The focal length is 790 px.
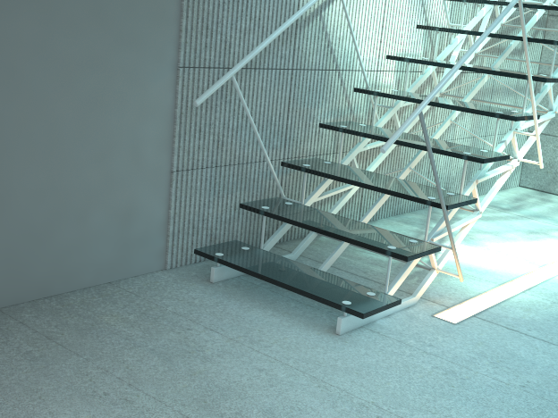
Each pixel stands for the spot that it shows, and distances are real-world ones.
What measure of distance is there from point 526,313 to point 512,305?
0.08 m

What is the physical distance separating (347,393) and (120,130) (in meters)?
1.27

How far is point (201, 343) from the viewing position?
2563 millimetres

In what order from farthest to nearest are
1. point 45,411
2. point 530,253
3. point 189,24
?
point 530,253, point 189,24, point 45,411

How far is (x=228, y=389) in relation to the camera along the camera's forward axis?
89.4 inches

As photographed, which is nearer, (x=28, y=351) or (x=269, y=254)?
(x=28, y=351)

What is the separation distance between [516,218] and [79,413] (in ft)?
10.6

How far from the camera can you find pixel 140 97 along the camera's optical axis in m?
2.93

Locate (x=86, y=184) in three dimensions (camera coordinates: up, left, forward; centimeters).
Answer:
(9, 68, 285)

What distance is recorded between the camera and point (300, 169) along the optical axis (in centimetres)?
336

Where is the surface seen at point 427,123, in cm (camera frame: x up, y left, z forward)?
(49, -85, 446)

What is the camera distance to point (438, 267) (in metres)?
3.15

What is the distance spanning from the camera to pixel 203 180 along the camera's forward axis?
3.25 metres

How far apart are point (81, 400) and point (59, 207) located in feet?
2.79

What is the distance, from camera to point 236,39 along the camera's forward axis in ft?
10.5

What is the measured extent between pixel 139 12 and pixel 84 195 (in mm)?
677

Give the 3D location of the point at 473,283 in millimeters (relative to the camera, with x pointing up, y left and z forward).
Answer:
(-324, -843, 3388)

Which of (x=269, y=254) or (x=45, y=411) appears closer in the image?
(x=45, y=411)

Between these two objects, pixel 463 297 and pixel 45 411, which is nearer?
pixel 45 411

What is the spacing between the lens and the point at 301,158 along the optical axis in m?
3.70

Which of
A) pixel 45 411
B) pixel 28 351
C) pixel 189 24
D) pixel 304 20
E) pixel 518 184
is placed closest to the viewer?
pixel 45 411

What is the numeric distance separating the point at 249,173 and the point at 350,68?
80 centimetres

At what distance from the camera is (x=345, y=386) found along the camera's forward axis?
2351mm
